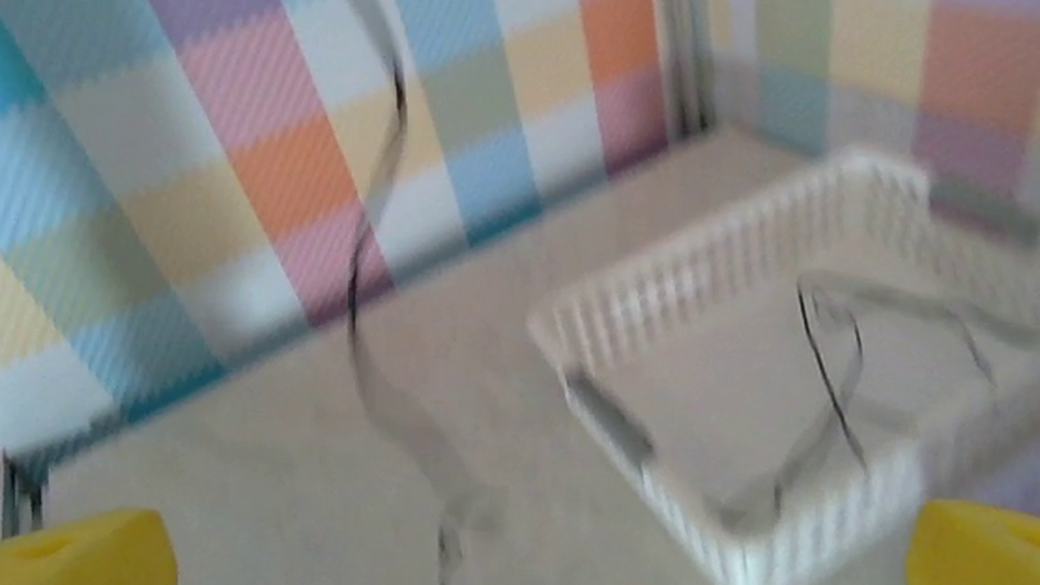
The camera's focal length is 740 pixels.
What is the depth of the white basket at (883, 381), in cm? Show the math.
Physical span ≈ 22.1 cm
Edge pixels: (758, 195), (953, 485)
Apparent span = √((953 - 758)² + (485 - 195)²) = 349 px
Distance from the camera = focal length · physical span / apparent span = 740 · 22.1 / 349 = 46.9 cm
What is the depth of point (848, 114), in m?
0.650
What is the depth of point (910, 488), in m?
0.372
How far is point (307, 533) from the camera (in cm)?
47.4
